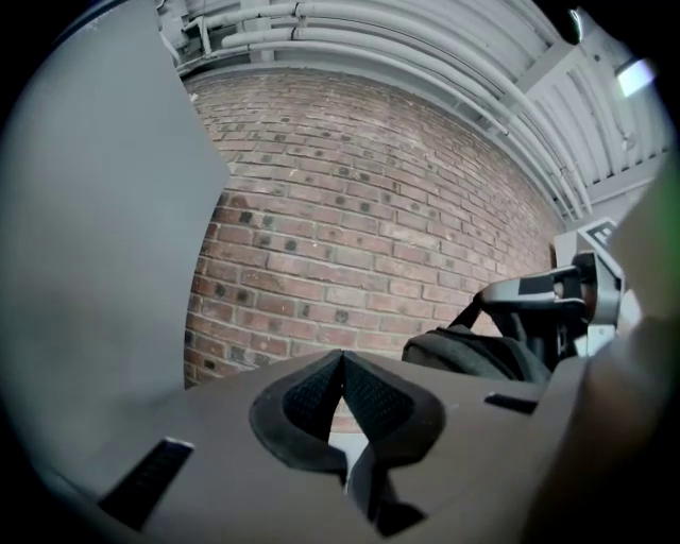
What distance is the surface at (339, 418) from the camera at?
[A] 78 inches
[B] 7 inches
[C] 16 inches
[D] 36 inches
[C] 16 inches
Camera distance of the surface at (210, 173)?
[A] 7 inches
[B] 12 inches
[B] 12 inches
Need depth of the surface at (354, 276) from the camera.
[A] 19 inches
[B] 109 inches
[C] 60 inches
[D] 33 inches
[A] 19 inches
